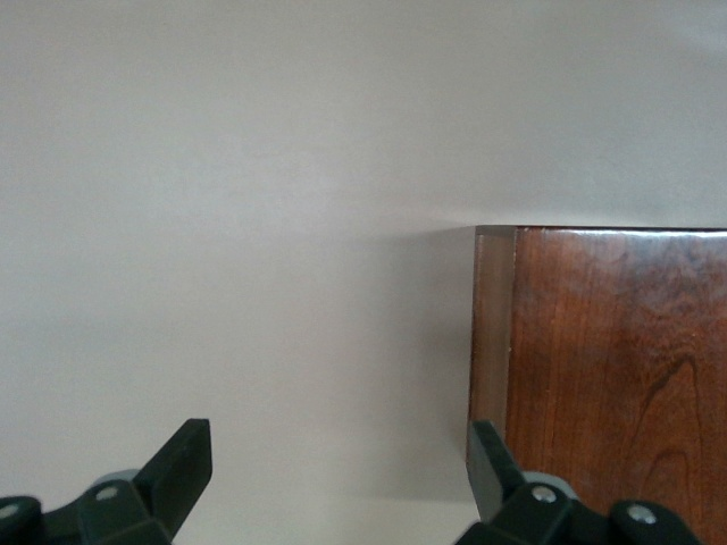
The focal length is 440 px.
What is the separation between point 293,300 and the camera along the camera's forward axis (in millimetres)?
627

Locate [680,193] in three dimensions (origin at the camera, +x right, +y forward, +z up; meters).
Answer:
(0.415, 0.577, 0.111)

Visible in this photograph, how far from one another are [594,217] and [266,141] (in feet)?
1.50

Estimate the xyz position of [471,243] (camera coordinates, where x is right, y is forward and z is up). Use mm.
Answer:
(143, 602, 46)

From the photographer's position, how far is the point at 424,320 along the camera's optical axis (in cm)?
61.7

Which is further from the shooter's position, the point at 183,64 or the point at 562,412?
the point at 183,64

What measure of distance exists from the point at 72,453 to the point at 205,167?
0.49 m

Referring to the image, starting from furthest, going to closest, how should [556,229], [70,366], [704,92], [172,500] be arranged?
[70,366] → [704,92] → [556,229] → [172,500]

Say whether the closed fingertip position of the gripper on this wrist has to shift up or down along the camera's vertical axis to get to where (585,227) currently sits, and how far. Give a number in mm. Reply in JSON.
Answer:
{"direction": "up", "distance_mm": 107}

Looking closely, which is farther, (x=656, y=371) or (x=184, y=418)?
(x=184, y=418)

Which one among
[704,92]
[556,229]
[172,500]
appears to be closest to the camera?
[172,500]

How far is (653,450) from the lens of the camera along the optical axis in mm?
405

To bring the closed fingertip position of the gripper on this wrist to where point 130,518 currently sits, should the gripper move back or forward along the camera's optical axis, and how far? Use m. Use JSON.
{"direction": "back", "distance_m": 0.069}

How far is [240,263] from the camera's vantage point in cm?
62.7

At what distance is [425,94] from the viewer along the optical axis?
587 mm

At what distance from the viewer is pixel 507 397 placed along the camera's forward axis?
0.41m

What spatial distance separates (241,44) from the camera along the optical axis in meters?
0.60

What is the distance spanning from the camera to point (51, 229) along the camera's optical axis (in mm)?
641

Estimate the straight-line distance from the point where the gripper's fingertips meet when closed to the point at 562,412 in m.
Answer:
0.32

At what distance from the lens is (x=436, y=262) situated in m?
0.61

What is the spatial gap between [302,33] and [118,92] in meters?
0.27

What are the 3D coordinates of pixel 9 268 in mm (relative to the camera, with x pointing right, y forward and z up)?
(-534, 652, 13)

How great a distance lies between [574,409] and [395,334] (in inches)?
10.52

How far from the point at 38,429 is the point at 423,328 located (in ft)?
2.01

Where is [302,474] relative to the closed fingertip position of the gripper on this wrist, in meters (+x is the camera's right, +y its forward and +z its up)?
(-0.086, 0.489, -0.231)

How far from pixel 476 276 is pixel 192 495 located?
50.7 centimetres

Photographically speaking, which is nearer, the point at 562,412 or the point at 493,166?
the point at 562,412
